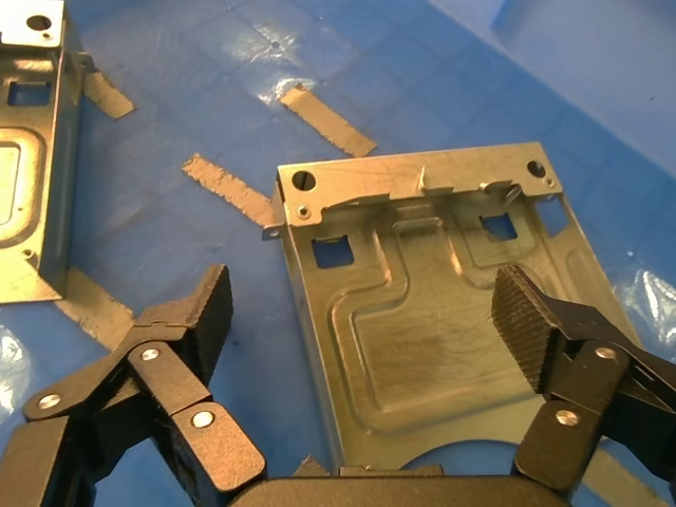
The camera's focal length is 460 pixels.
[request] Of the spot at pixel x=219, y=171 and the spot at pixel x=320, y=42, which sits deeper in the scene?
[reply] the spot at pixel x=320, y=42
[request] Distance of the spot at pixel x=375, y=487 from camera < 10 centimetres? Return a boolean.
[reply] true
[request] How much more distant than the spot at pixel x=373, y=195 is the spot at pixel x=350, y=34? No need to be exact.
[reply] 8 centimetres
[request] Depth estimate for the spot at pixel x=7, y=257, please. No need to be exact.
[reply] 16 centimetres
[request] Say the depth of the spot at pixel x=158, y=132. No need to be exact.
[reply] 21 centimetres
